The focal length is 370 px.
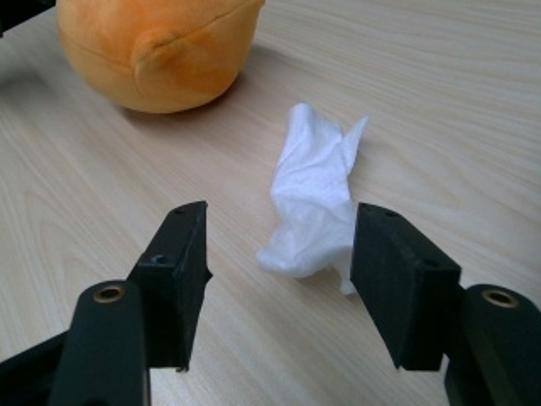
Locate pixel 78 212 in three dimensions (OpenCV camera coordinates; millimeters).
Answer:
(-127, 6, 234)

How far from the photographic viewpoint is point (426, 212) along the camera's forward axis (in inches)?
7.61

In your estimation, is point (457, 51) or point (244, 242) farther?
point (457, 51)

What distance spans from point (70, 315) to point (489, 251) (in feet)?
0.689

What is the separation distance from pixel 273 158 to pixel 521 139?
14.0 centimetres

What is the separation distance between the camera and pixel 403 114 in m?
0.242

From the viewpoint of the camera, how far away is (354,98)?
0.259 metres

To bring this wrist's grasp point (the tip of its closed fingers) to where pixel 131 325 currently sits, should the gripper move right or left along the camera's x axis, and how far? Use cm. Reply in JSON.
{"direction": "left", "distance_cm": 2.4}

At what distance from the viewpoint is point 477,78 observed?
251 mm

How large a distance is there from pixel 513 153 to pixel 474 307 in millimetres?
177

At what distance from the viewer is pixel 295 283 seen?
18.0 cm

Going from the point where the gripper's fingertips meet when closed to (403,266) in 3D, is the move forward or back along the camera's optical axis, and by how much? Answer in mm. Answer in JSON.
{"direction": "back", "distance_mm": 36}

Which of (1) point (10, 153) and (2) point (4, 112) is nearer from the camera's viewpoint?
(1) point (10, 153)

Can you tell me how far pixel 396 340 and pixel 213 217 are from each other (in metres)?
0.148

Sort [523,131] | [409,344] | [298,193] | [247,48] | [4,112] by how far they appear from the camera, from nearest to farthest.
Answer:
[409,344]
[298,193]
[523,131]
[247,48]
[4,112]

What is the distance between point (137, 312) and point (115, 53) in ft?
0.657

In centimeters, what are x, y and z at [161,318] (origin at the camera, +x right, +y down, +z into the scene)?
(-2.2, 2.3, 7.3)

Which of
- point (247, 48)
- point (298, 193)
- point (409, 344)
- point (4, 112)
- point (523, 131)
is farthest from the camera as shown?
point (4, 112)

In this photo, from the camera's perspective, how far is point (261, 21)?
0.354 m

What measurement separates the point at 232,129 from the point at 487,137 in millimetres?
157

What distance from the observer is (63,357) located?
0.052 metres

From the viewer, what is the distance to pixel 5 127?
31.7 cm

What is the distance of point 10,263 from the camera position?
0.216m

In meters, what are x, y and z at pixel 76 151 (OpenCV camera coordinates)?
(-0.151, -0.040, 0.276)

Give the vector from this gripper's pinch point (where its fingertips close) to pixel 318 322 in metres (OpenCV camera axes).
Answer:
(0.020, 0.047, 0.054)

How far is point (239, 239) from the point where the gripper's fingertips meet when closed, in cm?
9.1

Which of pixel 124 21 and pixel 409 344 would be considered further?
pixel 124 21
